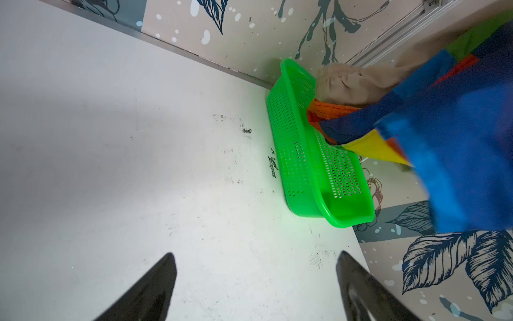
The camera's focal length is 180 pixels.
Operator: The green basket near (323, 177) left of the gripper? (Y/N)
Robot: N
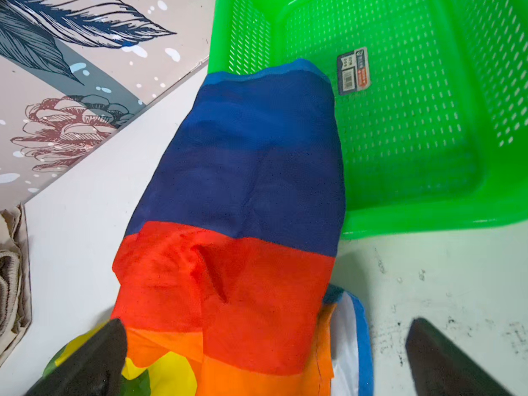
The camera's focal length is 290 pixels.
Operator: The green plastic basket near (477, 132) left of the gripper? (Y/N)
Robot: N
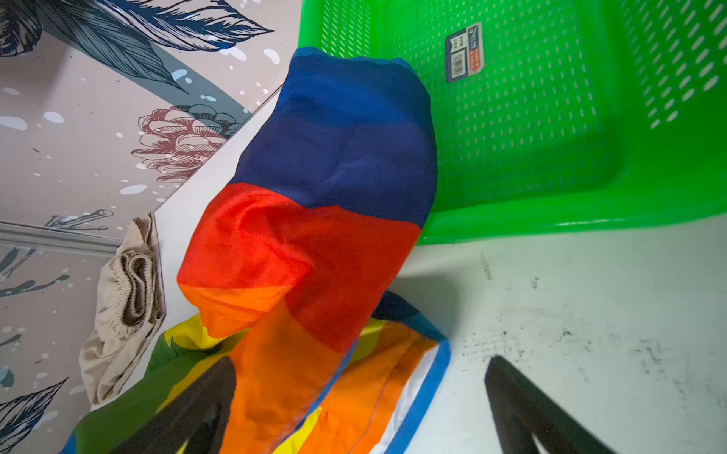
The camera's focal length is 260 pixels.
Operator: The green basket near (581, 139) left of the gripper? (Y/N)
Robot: N
